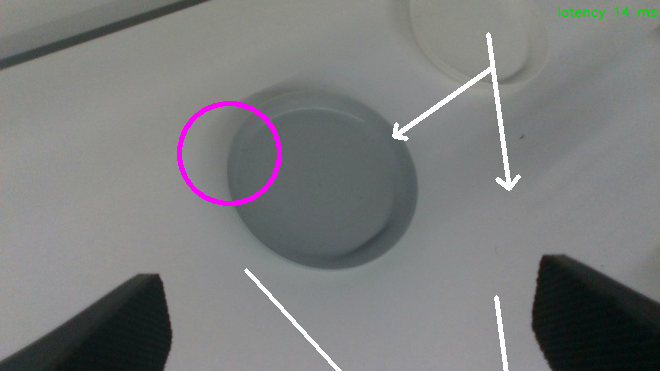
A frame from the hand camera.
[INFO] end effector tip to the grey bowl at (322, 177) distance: 33.6 centimeters
